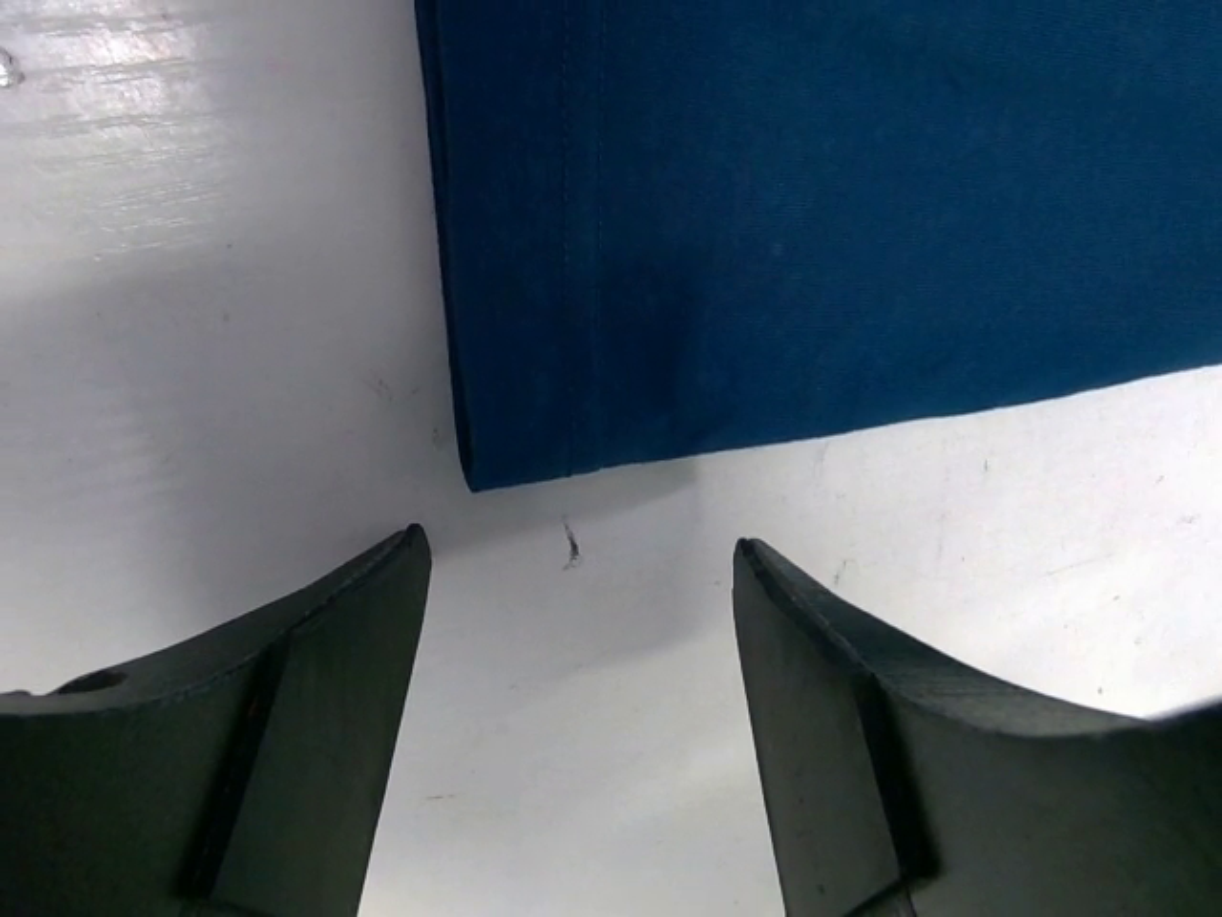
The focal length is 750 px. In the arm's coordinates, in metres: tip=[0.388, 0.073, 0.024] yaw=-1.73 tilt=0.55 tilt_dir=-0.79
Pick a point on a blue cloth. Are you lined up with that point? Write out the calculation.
Blue cloth: at (736, 220)
Spot straight below the gripper: (558, 517)
Error right in the image ≈ 0.035 m
Error up in the image ≈ 0.061 m
Image right, in the arm's axes = (cos(yaw), sin(yaw)) = (cos(-1.73), sin(-1.73)) = (-0.159, -0.987)
Image up, in the arm's axes = (-sin(yaw), cos(yaw)) = (0.987, -0.159)
Move = error right * image right + error up * image up = 0.035 * (-0.159, -0.987) + 0.061 * (0.987, -0.159) = (0.055, -0.044) m
Target = tip + move = (0.388, 0.073) + (0.055, -0.044) = (0.443, 0.029) m
Distance to move = sqrt(0.055^2 + (-0.044)^2) = 0.070 m
Lined up (within 0.02 m)? 0.070 >= 0.02, so no
